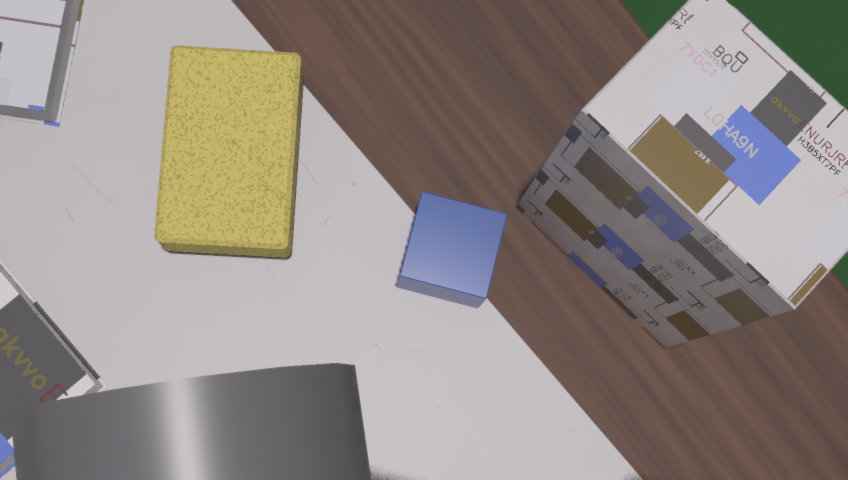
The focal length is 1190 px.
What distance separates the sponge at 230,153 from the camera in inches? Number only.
21
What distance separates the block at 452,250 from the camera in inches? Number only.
20
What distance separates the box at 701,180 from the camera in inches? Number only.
15
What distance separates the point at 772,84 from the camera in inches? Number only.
16
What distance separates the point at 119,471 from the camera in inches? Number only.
9
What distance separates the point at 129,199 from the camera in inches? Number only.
22
